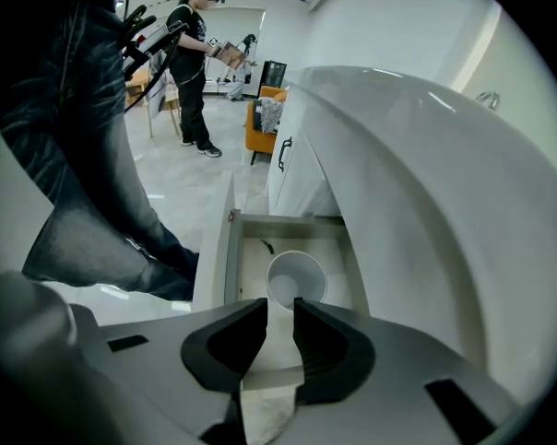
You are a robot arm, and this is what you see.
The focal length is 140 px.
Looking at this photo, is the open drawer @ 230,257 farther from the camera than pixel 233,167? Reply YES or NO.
NO.

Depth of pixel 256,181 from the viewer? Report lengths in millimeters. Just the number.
1215

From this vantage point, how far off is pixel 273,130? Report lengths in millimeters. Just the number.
1018

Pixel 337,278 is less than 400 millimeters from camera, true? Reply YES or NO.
YES.

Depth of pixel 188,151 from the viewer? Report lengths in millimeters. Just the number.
1290

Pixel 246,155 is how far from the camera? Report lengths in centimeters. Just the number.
140.5

